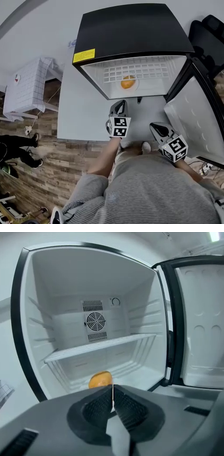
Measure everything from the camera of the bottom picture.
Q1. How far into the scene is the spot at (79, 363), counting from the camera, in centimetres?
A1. It's about 33.3cm away.

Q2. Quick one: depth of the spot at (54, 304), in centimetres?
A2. Looks like 25.4cm.

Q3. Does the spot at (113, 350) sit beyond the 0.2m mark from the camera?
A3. Yes

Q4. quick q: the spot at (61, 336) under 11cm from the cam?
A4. No

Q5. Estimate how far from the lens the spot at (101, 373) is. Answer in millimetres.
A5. The depth is 259mm.

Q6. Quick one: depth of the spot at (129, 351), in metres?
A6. Looks like 0.446m.

